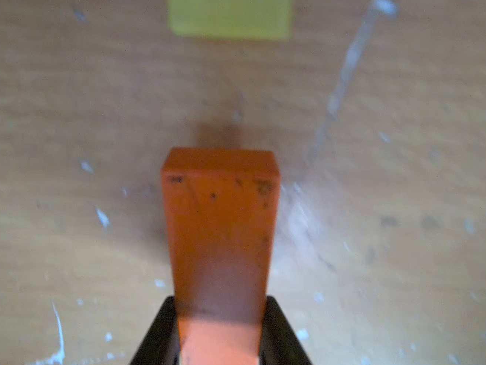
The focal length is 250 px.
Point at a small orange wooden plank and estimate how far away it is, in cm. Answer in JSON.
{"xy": [220, 185], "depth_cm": 6.2}
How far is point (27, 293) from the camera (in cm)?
11.4
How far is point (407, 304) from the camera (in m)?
0.11
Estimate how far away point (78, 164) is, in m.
0.09
